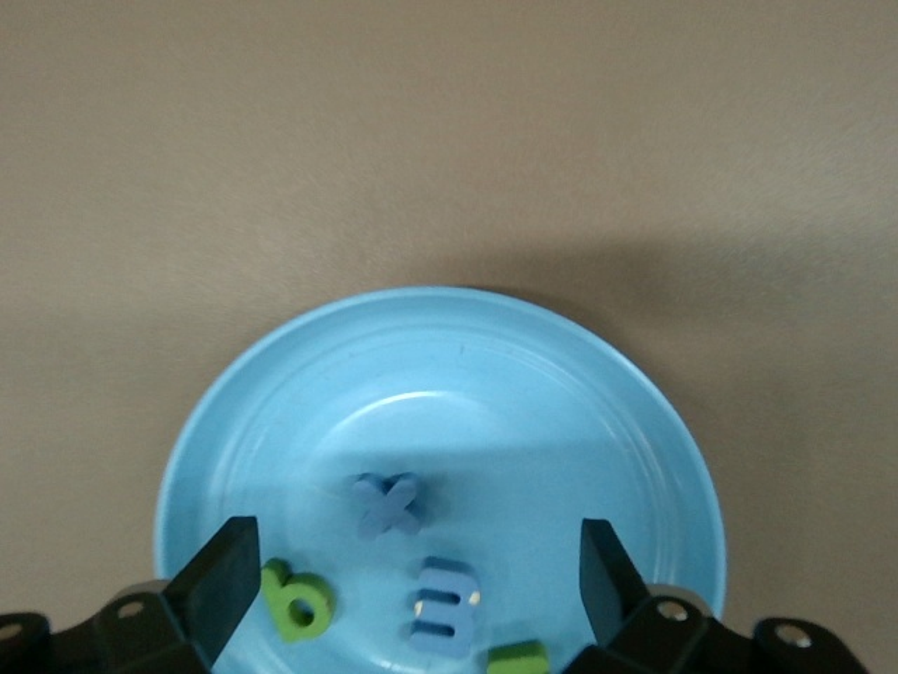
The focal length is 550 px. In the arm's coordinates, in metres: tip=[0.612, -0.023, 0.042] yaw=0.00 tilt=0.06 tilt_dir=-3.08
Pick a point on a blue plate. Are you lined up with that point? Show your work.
Blue plate: pixel (531, 431)
Spot straight below the gripper: (433, 494)
Offset right in the image ≈ 0.037 m
Offset up in the image ≈ 0.025 m
Image right, in the arm's axes = (cos(yaw), sin(yaw)) = (cos(0.00), sin(0.00)) = (1.000, 0.000)
Image up, in the arm's axes = (-sin(yaw), cos(yaw)) = (0.000, 1.000)
Move = offset right * image right + offset up * image up = 0.037 * (1.000, 0.000) + 0.025 * (0.000, 1.000) = (0.037, 0.025) m
Target = tip + move = (0.612, -0.023) + (0.037, 0.025) = (0.649, 0.002) m
Distance to move = sqrt(0.037^2 + 0.025^2) = 0.045 m
Lined up (within 0.02 m)? 0.045 >= 0.02, so no
